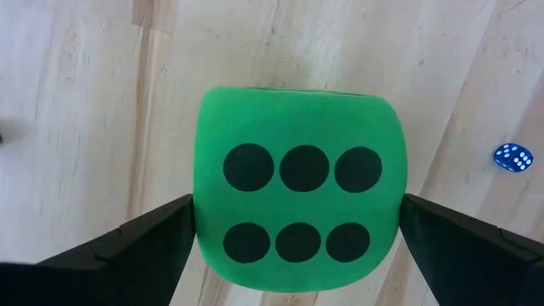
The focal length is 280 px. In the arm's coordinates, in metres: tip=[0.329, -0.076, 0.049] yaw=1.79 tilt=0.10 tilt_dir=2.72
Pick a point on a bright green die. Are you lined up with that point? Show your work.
Bright green die: pixel (297, 195)
Going straight down, the gripper lands at: (299, 203)
Gap right in the picture ≈ -0.003 m
Gap up in the picture ≈ 0.010 m
Picture right, in the arm's axes = (cos(yaw), sin(yaw)) = (cos(1.79), sin(1.79)) = (-0.217, 0.976)
Picture up, in the arm's axes = (-sin(yaw), cos(yaw)) = (-0.976, -0.217)
Move = gap right × picture right + gap up × picture up = -0.003 × (-0.217, 0.976) + 0.010 × (-0.976, -0.217) = (-0.009, -0.005) m
Target = tip + move = (0.329, -0.076) + (-0.009, -0.005) = (0.320, -0.081) m
Distance to move = √((-0.009)² + (-0.005)²) = 0.010 m
Lined up (within 0.02 m)? 0.010 < 0.02, so yes
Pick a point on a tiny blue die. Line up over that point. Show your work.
Tiny blue die: pixel (512, 156)
Going straight down, the gripper lands at: (299, 203)
Gap right in the picture ≈ 0.146 m
Gap up in the picture ≈ 0.000 m
Picture right, in the arm's axes = (cos(yaw), sin(yaw)) = (cos(1.79), sin(1.79)) = (-0.217, 0.976)
Picture up, in the arm's axes = (-sin(yaw), cos(yaw)) = (-0.976, -0.217)
Move = gap right × picture right + gap up × picture up = 0.146 × (-0.217, 0.976) + 0.000 × (-0.976, -0.217) = (-0.032, 0.142) m
Target = tip + move = (0.329, -0.076) + (-0.032, 0.142) = (0.297, 0.066) m
Distance to move = √((-0.032)² + 0.142²) = 0.146 m
Lined up already (within 0.02 m)? 0.146 ≥ 0.02, so no
